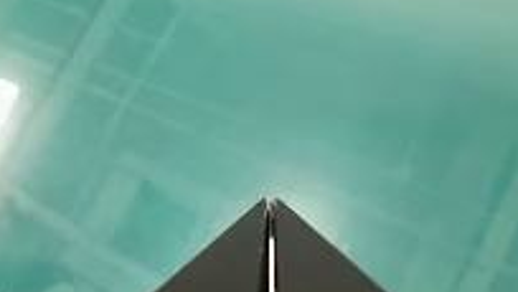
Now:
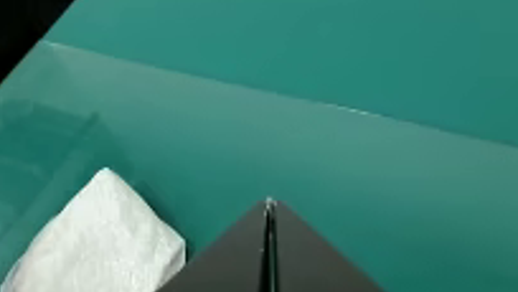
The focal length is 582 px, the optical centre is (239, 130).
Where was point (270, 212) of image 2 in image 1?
on the gripper
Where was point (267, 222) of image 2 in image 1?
on the gripper
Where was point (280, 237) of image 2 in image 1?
on the gripper
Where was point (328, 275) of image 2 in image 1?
on the gripper
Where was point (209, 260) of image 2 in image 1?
on the gripper
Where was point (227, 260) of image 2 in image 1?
on the gripper
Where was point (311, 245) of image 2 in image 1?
on the gripper
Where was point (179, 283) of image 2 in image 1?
on the gripper
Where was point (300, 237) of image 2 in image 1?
on the gripper
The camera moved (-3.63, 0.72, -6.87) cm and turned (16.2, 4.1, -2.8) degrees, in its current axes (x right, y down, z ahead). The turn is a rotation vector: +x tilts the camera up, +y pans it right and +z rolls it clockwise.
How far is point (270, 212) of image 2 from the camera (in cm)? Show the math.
Same point in image 1: it moves with the camera, so can't triangulate
Estimated depth ≈ 15.6 cm
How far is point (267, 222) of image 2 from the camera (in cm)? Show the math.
Same point in image 1: it moves with the camera, so can't triangulate
Estimated depth ≈ 14.9 cm
